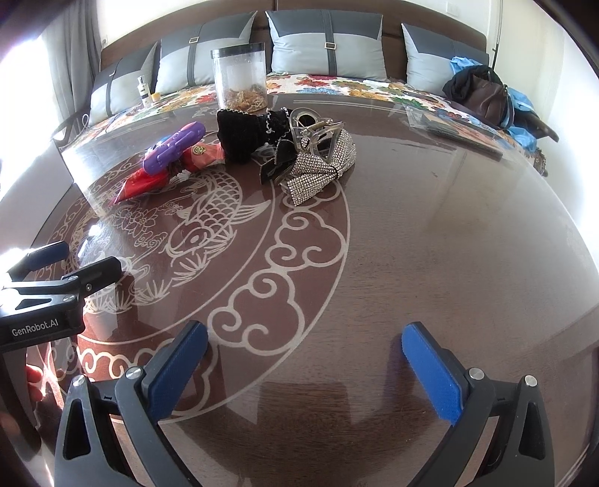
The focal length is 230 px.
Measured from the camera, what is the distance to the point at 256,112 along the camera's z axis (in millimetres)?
299

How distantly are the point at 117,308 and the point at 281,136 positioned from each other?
19.1 centimetres

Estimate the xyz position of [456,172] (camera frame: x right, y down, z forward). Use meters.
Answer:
(0.178, -0.099, 0.211)

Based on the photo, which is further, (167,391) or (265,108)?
(265,108)

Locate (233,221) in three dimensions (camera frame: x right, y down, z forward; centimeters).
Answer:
(-5.0, -2.6, 15.9)

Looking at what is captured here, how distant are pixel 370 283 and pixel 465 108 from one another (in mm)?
1081

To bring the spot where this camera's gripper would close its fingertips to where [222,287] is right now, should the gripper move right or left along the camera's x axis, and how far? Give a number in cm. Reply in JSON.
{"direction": "left", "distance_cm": 4.8}

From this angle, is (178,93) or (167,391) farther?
(178,93)

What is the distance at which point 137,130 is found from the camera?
0.322 meters

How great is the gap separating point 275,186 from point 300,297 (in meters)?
0.101

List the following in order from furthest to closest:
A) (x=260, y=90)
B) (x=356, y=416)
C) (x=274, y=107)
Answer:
(x=274, y=107) > (x=260, y=90) > (x=356, y=416)

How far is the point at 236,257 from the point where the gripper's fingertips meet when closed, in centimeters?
5.7

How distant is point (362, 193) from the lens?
178 mm

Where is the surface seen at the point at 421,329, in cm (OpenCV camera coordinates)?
(5.7, 3.4, 9.6)

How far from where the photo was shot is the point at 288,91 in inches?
23.41

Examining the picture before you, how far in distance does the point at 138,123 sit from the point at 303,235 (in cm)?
52.4

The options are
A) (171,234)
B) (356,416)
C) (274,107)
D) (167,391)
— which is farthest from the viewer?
(274,107)

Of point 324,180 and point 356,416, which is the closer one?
point 356,416

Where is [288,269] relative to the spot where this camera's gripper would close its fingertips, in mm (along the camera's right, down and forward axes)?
(-10, -29, 6)

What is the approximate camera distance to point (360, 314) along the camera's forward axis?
0.119m

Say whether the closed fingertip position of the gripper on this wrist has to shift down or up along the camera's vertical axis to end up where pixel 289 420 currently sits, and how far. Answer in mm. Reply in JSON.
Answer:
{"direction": "down", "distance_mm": 39}

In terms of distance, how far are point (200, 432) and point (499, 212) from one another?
30.4cm

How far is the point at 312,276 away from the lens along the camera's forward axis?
133 millimetres

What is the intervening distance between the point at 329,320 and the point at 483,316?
0.342 feet

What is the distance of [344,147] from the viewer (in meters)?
0.174

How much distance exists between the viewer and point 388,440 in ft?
0.258

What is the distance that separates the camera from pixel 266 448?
7.8 cm
